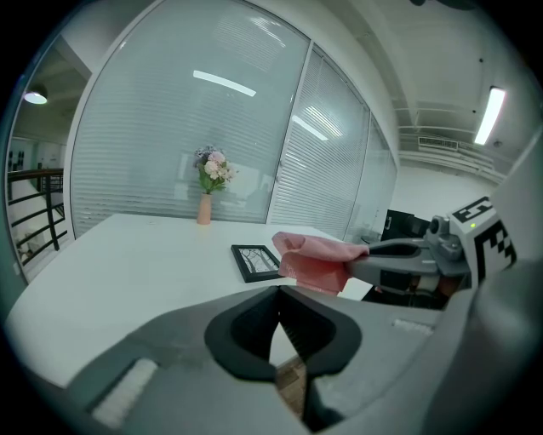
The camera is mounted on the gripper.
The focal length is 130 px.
Of point (248, 295) and point (322, 105), the camera is closer to point (248, 295).
Measured from the camera, point (185, 288) is 19.2cm away.
The camera depth at point (218, 131) is 50.5cm.
In camera coordinates, point (369, 174) has a depth of 134.5cm.
Point (208, 264) and point (208, 142) differ in depth, and the closer of them is point (208, 264).
The direct distance between point (218, 131) and point (208, 142) works out to 6.9cm.
